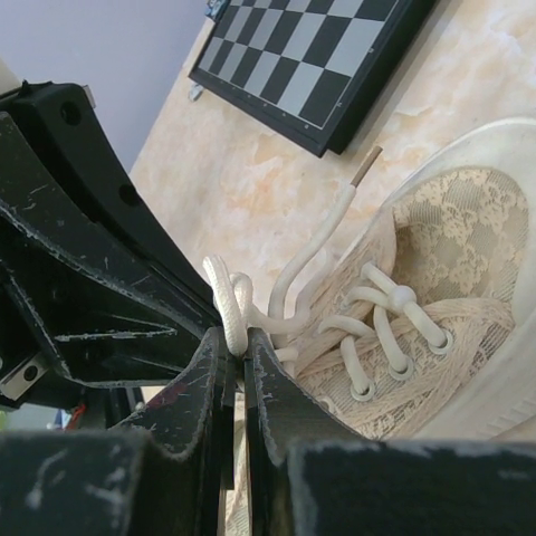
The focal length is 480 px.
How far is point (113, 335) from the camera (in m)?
0.17
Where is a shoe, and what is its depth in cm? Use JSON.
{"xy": [490, 289], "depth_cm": 15.7}
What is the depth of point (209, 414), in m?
0.08
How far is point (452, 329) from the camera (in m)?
0.16
